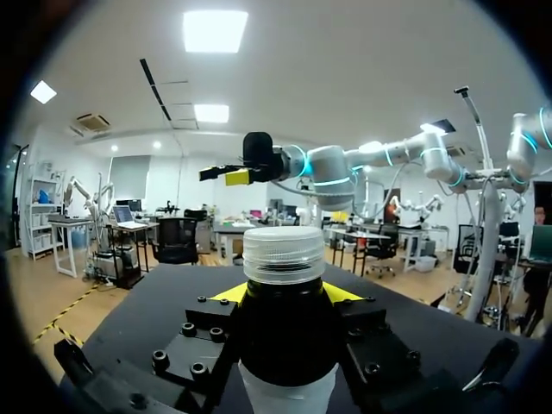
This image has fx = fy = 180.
- farther from lens, the surface at <338, 135> or the surface at <400, 199>: the surface at <400, 199>
- d(the surface at <338, 135>, the surface at <241, 103>): 1.7 m
- range the surface at <400, 199> to the surface at <146, 212>: 6.5 m
- the surface at <137, 256> distance from viewpoint: 1.6 m
